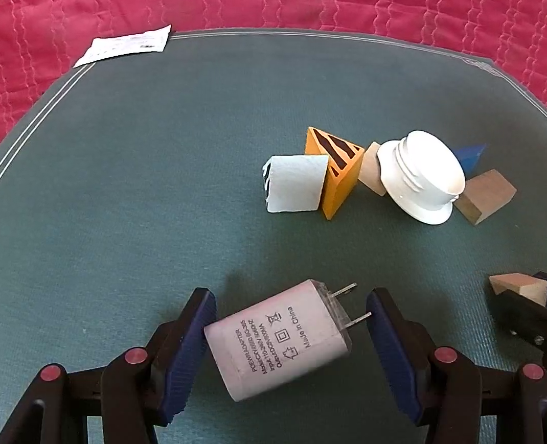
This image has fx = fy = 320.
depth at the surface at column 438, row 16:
17.2 in
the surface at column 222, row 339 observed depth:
3.9 in
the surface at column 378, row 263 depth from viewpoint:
6.4 in
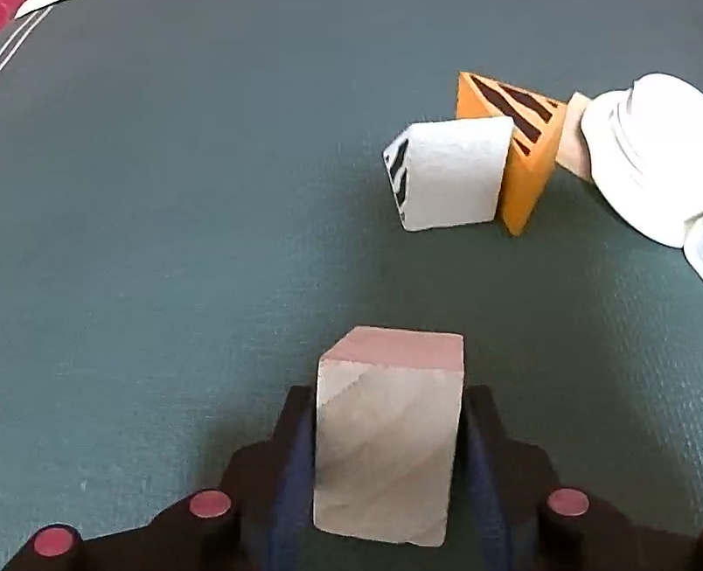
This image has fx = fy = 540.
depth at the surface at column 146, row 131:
8.6 in
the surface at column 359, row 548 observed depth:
4.5 in
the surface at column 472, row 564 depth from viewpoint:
4.3 in
